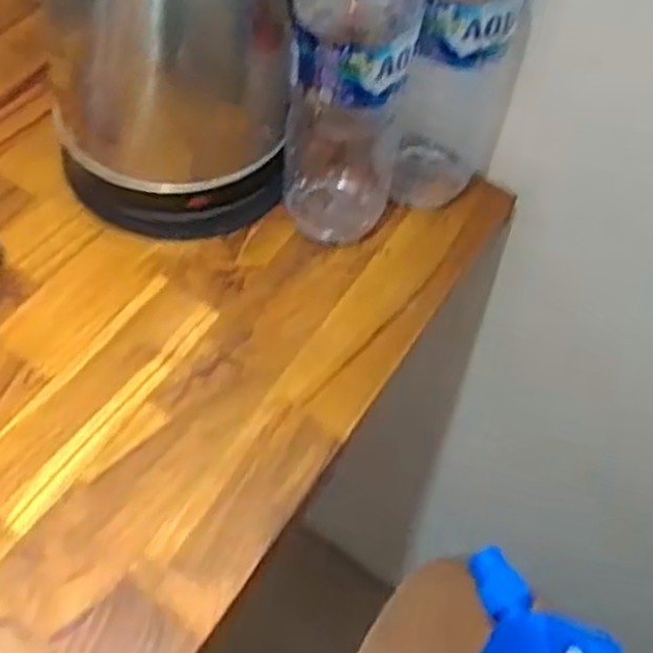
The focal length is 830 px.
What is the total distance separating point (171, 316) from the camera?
0.485 metres

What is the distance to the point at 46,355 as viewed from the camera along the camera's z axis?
46.6cm

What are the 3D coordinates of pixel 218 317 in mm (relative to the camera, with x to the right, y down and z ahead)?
(-64, -7, 486)

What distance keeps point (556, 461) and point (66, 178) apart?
577 mm

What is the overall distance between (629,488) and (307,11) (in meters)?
0.577

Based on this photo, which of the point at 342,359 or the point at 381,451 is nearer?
the point at 342,359

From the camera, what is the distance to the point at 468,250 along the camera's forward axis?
0.526 meters

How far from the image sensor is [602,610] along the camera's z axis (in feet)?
2.756

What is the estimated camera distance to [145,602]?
1.318ft

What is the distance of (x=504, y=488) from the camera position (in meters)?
0.920

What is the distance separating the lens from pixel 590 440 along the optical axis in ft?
2.826

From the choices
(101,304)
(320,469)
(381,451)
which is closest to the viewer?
(320,469)

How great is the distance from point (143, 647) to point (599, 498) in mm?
565

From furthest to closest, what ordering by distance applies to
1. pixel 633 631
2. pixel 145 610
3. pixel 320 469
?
pixel 633 631 → pixel 320 469 → pixel 145 610

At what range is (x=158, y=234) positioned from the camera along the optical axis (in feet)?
1.693

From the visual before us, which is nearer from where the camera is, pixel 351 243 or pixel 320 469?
pixel 320 469

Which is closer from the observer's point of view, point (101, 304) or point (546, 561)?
point (101, 304)

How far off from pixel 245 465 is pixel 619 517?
19.96 inches

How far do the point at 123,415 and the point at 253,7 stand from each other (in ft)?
0.751

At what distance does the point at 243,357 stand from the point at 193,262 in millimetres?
74

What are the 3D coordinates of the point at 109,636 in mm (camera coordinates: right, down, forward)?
(-101, 140, 394)

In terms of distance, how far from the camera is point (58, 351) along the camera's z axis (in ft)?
1.538

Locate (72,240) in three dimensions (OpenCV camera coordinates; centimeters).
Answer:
(-16.3, -5.5, 51.1)
